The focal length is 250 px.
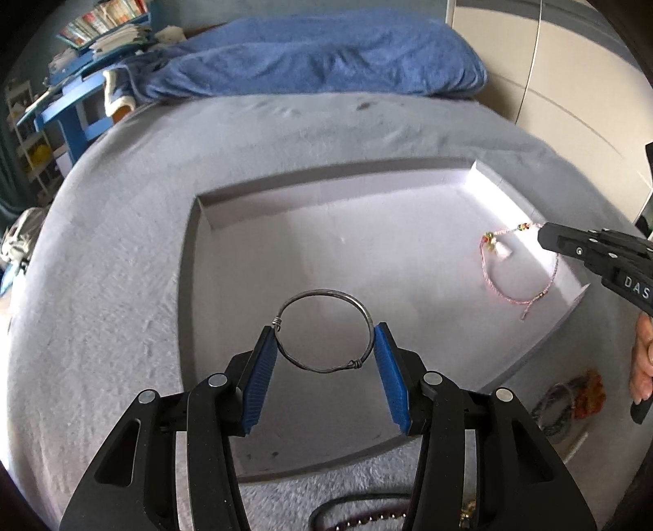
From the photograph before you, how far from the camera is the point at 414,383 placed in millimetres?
75

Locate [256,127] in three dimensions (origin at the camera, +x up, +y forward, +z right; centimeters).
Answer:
(23.9, 36.1, -11.7)

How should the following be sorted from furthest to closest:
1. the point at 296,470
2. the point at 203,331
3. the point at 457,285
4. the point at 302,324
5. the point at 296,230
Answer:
the point at 296,230 → the point at 457,285 → the point at 302,324 → the point at 203,331 → the point at 296,470

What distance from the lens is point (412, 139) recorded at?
13.75 inches

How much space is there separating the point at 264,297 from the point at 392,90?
83.3 cm

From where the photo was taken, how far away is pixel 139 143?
1.151ft

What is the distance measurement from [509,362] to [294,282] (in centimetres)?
15.7

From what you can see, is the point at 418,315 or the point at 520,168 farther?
the point at 520,168

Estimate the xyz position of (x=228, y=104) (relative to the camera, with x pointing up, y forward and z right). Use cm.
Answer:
(41.7, 49.8, -24.7)

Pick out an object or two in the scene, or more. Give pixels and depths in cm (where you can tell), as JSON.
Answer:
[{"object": "white tray", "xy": [327, 192], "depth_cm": 20.8}, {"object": "grey bedspread", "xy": [102, 286]}, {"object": "pink cord bracelet", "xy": [496, 282]}, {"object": "dark beaded bracelet", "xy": [359, 521]}, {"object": "silver wire bangle", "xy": [325, 331]}, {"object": "blue blanket", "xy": [318, 53], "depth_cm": 58.1}]

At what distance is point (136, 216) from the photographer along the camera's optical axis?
0.694 ft

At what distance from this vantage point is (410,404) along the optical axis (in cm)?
6.8

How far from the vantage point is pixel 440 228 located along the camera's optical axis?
0.663 ft

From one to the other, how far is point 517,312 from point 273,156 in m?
0.307

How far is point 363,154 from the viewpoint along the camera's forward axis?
30.0 centimetres

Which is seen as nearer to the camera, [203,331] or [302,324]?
[203,331]

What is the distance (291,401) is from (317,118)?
0.428 m

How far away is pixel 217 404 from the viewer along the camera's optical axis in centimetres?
6.5
